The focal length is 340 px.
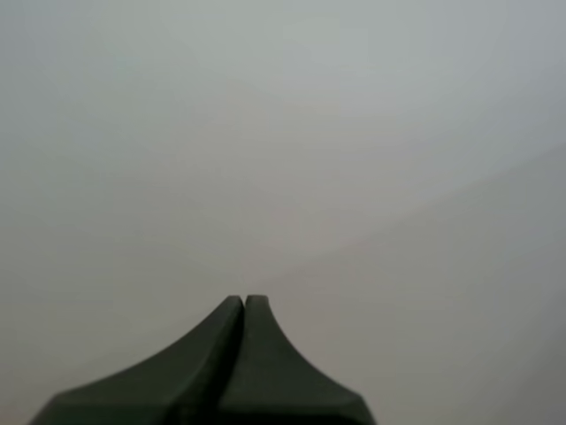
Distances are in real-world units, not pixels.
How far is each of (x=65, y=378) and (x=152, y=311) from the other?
0.123 metres

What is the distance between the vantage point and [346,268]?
343mm

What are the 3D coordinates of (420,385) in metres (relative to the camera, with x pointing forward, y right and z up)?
(0.370, 0.147, -0.185)

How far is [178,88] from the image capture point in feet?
1.013

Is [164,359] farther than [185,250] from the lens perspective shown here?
No

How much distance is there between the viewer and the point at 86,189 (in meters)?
0.320

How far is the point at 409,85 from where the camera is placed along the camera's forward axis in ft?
1.043

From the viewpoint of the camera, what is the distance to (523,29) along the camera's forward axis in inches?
12.34

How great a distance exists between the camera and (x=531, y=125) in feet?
1.083

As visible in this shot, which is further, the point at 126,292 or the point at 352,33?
the point at 126,292

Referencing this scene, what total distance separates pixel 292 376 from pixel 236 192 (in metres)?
0.273

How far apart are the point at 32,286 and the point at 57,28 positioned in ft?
0.794

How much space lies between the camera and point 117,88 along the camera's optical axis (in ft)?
1.004

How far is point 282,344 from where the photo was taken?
8.1 centimetres

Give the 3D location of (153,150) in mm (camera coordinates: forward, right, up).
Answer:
(316, -122, 61)

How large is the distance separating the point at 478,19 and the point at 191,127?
0.281 m

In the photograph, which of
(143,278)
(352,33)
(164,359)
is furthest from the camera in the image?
(143,278)

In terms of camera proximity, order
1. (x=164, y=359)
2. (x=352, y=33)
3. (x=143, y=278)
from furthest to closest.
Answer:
(x=143, y=278) > (x=352, y=33) > (x=164, y=359)

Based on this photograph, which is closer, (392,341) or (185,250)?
(185,250)

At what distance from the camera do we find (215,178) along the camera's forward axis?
32.3 centimetres

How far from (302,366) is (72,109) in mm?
334

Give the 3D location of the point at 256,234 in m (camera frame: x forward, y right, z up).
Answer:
(0.333, -0.027, -0.018)

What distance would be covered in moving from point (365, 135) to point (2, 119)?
1.090 ft
